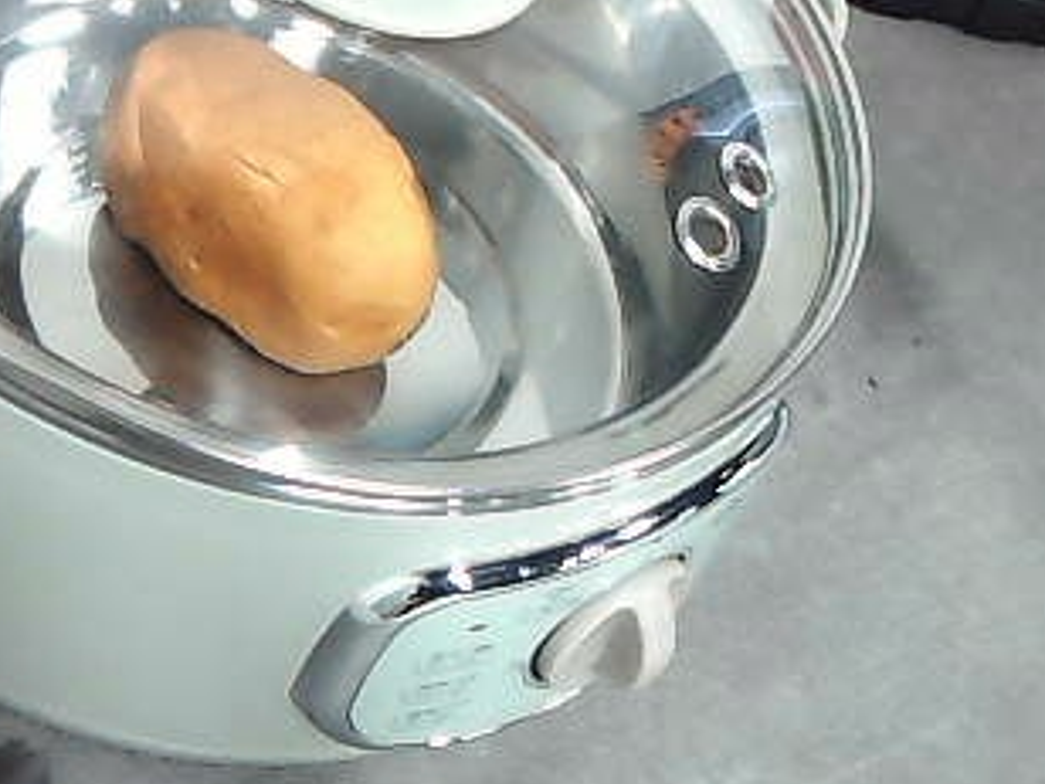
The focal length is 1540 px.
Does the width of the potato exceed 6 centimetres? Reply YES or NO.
YES.
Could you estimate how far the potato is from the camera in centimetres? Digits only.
35.1
